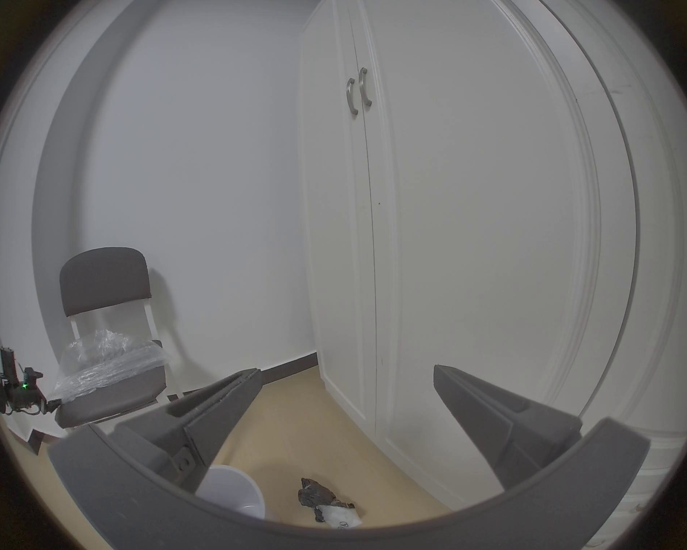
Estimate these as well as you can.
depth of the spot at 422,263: 29.1 centimeters
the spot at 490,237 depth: 19.4 centimeters
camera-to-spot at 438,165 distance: 23.1 centimeters
